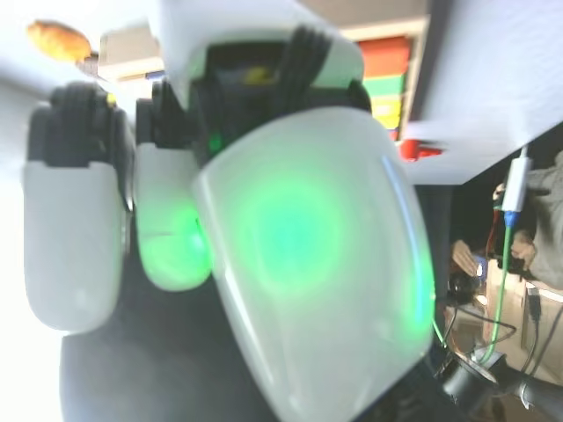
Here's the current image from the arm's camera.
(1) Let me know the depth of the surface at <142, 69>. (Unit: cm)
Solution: 21.0 cm
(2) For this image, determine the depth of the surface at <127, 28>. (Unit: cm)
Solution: 19.8 cm
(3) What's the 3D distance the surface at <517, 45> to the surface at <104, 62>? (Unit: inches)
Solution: 12.8 in
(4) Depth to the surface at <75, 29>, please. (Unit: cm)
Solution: 19.5 cm
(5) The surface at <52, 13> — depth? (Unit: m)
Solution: 0.180 m
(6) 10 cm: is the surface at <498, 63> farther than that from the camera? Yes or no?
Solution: yes
